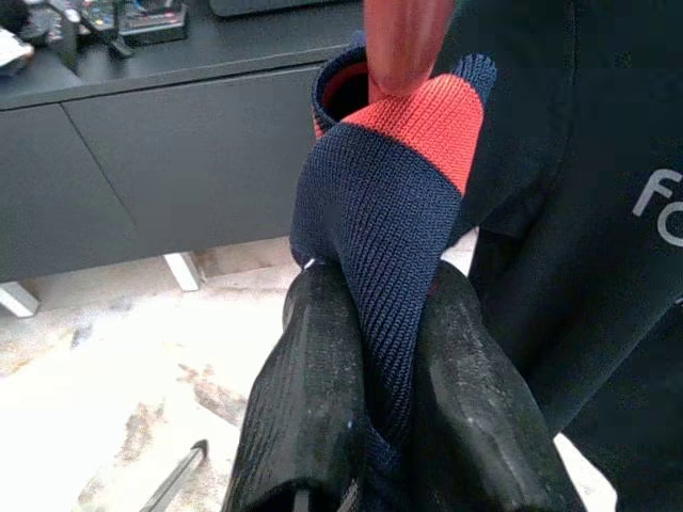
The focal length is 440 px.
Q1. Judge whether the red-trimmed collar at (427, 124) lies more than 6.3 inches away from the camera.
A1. No.

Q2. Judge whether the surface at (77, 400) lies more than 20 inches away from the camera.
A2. Yes.

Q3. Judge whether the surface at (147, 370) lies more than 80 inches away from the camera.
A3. No.

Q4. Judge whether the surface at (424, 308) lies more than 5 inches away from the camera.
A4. No.

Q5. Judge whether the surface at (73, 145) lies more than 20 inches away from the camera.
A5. Yes.

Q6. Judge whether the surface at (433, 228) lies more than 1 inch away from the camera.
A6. Yes.

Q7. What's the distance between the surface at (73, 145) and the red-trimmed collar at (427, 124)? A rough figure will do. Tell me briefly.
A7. About 28 inches, straight-line.

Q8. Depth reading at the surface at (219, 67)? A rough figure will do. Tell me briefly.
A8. 23 inches or so.

